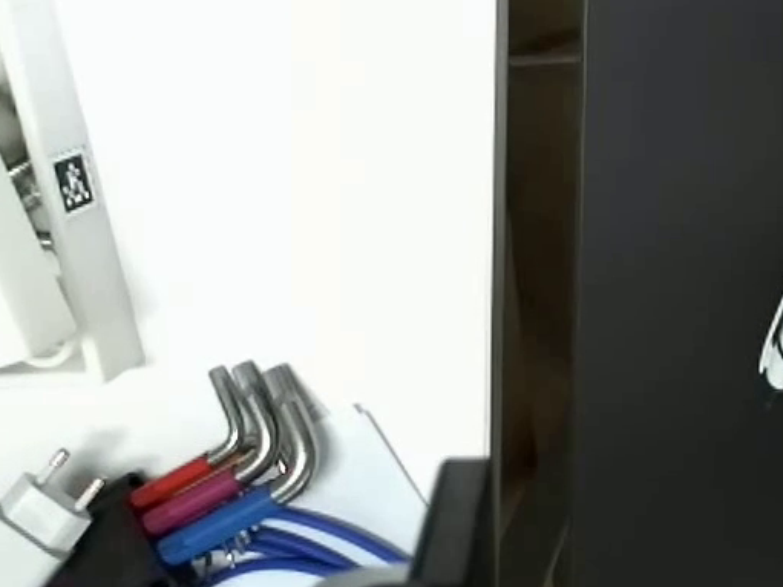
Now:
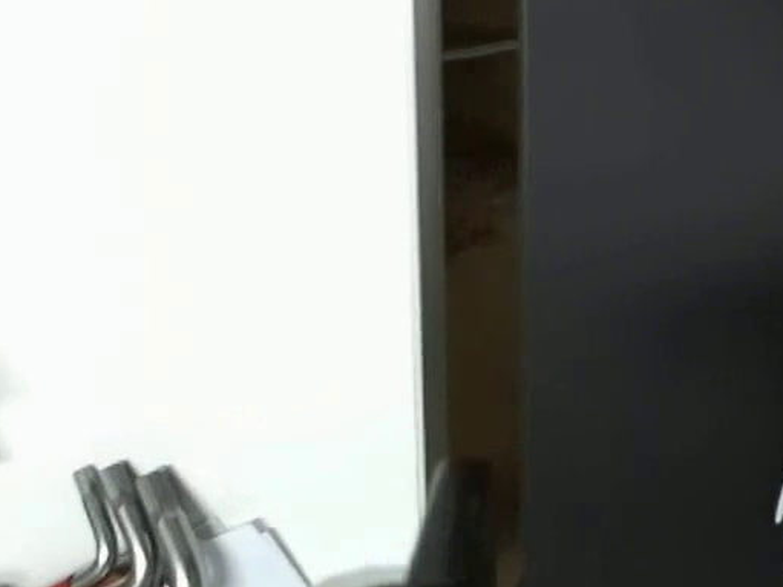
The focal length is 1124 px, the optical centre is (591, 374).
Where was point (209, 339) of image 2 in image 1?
[326, 261]
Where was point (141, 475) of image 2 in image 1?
[265, 371]
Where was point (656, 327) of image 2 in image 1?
[674, 233]
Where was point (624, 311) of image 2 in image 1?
[651, 223]
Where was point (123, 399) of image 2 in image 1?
[252, 311]
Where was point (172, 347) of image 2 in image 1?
[296, 268]
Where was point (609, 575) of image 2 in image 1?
[636, 423]
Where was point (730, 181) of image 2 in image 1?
[727, 128]
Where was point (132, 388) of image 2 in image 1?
[261, 302]
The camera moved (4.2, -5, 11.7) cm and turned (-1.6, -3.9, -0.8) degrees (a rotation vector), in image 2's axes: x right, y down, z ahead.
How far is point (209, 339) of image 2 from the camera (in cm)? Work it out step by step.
Match in image 1: (326, 261)
Lens distortion: small
Corrected for the turn = (326, 261) rotated by (1.6, 3.9, 0.8) degrees = (407, 228)
Disparity in x = 407 - 209 = 198 px
Pixels from centre = 407 - 591 = -184 px
Depth = (focal length × move right - pixels from centre × move ahead) / disparity = (1124 × 4.2 - (-184) × 11.7) / 198 = (4720.8 - (-2152.8)) / 198 = 6873.6 / 198 = 34.7 cm
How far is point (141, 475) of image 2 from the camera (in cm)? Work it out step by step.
Match in image 1: (265, 371)
Lens distortion: small
Corrected for the turn = (265, 371) rotated by (1.6, 3.9, 0.8) degrees = (347, 336)
Disparity in x = 347 - 141 = 206 px
Pixels from centre = 347 - 591 = -244 px
Depth = (focal length × move right - pixels from centre × move ahead) / disparity = (1124 × 4.2 - (-244) × 11.7) / 206 = (4720.8 - (-2854.8)) / 206 = 7575.6 / 206 = 36.8 cm
